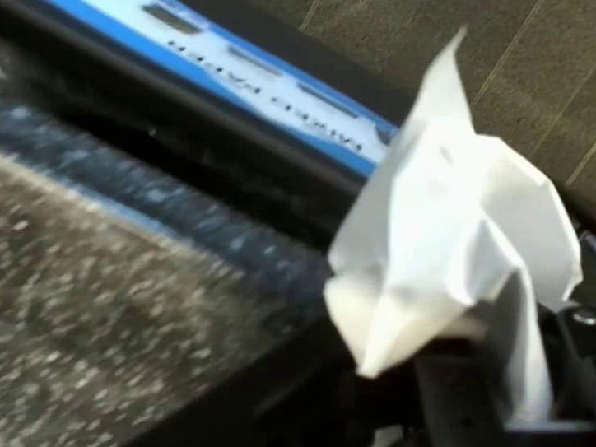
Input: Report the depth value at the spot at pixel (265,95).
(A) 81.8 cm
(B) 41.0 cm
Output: B
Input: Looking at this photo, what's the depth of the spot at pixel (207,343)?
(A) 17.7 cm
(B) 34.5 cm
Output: A
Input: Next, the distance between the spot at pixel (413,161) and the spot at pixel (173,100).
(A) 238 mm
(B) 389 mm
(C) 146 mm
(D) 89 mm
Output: A
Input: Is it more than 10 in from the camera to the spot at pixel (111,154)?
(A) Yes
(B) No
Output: B
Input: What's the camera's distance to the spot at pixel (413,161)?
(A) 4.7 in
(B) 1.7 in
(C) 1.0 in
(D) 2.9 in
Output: A
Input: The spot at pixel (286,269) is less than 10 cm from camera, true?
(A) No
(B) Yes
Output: A
